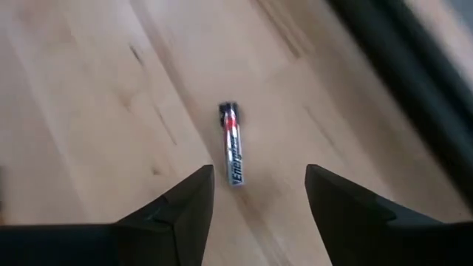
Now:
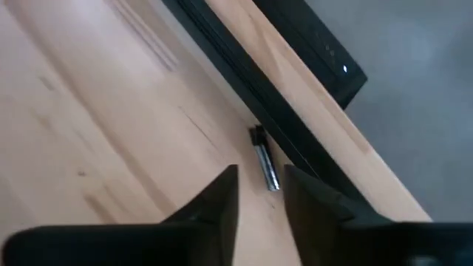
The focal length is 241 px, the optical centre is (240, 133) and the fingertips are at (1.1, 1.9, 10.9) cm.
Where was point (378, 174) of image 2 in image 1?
out of view
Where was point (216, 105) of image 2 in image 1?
[357, 107]
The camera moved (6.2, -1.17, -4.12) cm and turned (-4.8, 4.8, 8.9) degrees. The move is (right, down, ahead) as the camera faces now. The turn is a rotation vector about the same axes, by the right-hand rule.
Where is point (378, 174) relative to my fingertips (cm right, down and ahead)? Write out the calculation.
Same point in image 1: out of view, so can't triangulate
Depth: about 14.3 cm
Right of the camera = (x - centre x) * depth / focal length = (378 - 240) * 14.3 / 241 = 8.2 cm
Down from the camera = (y - centre y) * depth / focal length = (174 - 133) * 14.3 / 241 = 2.4 cm
From the fingertips = (right, down, depth) - fingertips = (8.2, 2.4, 14.3) - (1.1, 1.9, 10.9) = (7.1, 0.5, 3.4) cm
Would the fingertips close on that exact spot? no
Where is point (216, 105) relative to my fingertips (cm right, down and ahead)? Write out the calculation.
Same point in image 1: (357, 107)
Lens distortion: small
Corrected for the turn = (357, 107) rotated by (4.8, -4.8, -8.9) degrees = (328, 72)
Disparity in x = 328 - 216 = 112 px
Pixels from centre = 328 - 240 = 88 px
Depth = (focal length * move right - pixels from centre * move ahead) / disparity = (241 * 6.2 - 88 * (-4.12)) / 112 = (1494.2 - (-362.56)) / 112 = 1856.76 / 112 = 16.6 cm
Right of the camera = (x - centre x) * depth / focal length = (216 - 240) * 16.6 / 241 = -1.7 cm
Down from the camera = (y - centre y) * depth / focal length = (105 - 133) * 16.6 / 241 = -1.9 cm
From the fingertips = (right, down, depth) - fingertips = (-1.7, -1.9, 16.6) - (1.1, 1.9, 10.9) = (-2.8, -3.8, 5.7) cm
Would the fingertips close on that exact spot? no
